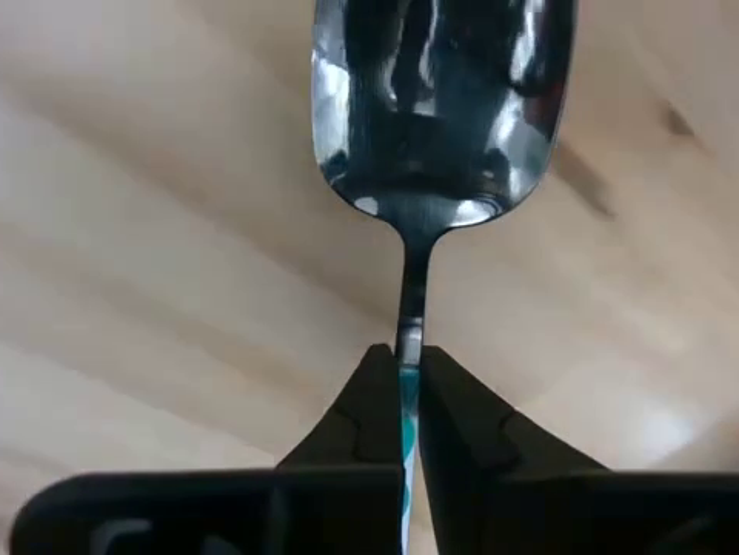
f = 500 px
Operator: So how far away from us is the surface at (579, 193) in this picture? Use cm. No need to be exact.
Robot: 11 cm
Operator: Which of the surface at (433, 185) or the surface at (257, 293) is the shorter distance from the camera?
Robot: the surface at (433, 185)
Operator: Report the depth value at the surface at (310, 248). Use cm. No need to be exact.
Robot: 11 cm
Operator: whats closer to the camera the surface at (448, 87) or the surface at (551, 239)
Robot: the surface at (448, 87)
